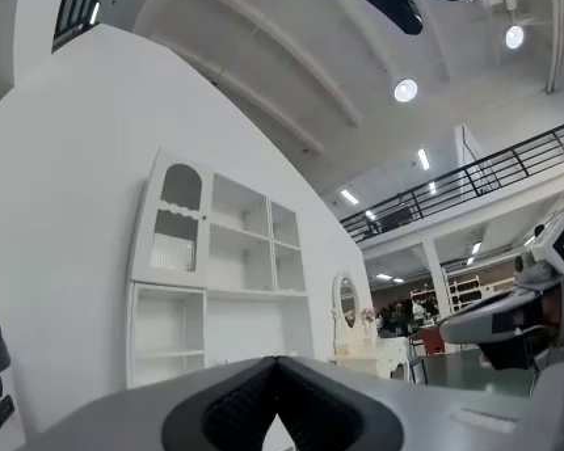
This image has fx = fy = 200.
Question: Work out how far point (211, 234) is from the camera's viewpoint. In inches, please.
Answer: approximately 39.5 inches

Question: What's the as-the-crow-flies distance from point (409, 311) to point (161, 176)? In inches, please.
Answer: approximately 250.5 inches

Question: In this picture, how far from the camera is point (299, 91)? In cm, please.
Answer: approximately 487.2 centimeters

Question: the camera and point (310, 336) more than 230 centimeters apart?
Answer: no

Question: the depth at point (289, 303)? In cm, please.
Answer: approximately 128.1 centimeters

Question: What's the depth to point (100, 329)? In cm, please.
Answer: approximately 55.9 centimeters

